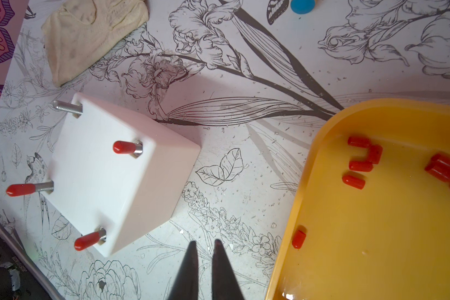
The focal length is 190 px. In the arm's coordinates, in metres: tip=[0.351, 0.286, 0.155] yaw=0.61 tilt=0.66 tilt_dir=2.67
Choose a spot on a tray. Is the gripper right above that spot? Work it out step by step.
Tray: at (400, 106)
Spot straight below the gripper: (244, 203)
Offset right in the image: about 0.122 m
Offset up in the image: about 0.082 m
Image right, in the arm's axes = (cos(yaw), sin(yaw)) = (cos(0.61), sin(0.61)) = (0.820, 0.573)
Image up, in the arm's axes = (-sin(yaw), cos(yaw)) = (-0.573, 0.820)
Move = offset right * image right + offset up * image up = 0.122 * (0.820, 0.573) + 0.082 * (-0.573, 0.820) = (0.053, 0.137) m
Goal = tip + move = (0.351, 0.286) + (0.053, 0.137) = (0.404, 0.423) m
Distance to move = sqrt(0.053^2 + 0.137^2) = 0.147 m
Lined up (within 0.02 m)? 0.147 >= 0.02, so no
